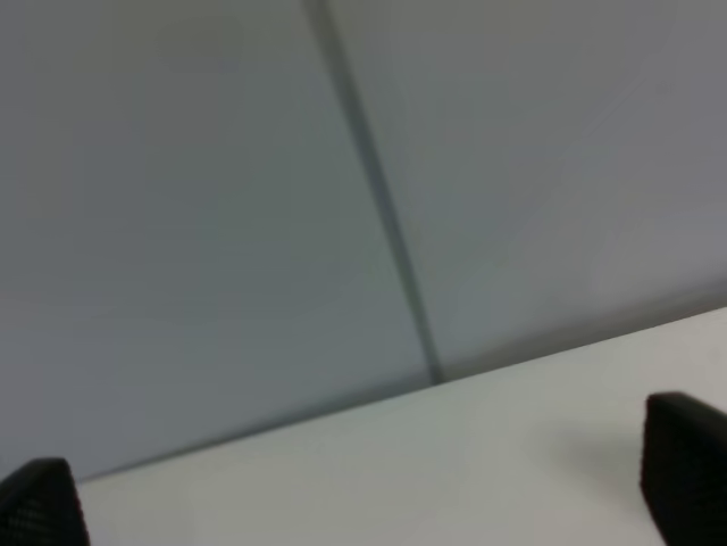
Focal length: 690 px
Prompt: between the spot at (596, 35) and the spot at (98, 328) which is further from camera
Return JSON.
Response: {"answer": "spot at (98, 328)"}

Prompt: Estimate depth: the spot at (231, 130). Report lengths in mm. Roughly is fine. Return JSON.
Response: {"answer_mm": 432}

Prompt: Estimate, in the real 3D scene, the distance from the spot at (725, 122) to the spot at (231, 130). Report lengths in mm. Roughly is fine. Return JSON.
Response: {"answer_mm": 351}

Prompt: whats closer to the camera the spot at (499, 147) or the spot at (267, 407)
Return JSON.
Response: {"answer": "spot at (499, 147)"}

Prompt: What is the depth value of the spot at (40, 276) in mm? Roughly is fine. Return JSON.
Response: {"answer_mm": 474}

